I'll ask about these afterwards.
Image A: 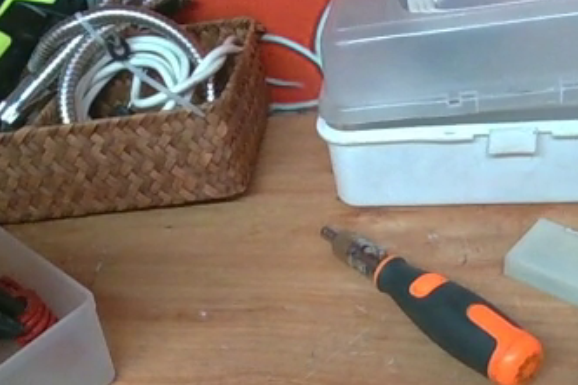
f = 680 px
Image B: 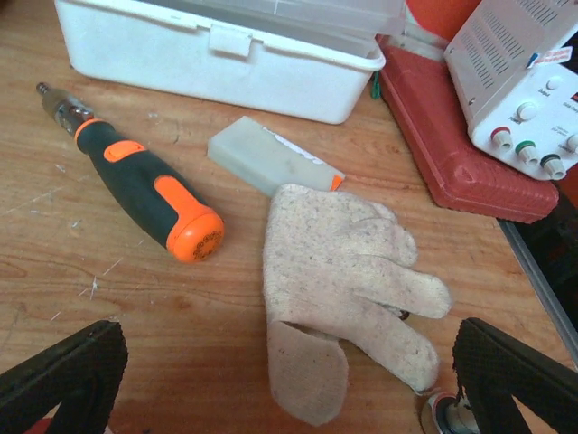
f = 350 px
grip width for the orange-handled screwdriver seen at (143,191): 0.03 meters.
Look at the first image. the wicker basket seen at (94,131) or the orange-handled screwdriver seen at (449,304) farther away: The wicker basket.
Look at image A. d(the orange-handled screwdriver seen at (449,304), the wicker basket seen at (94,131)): 0.29 meters.
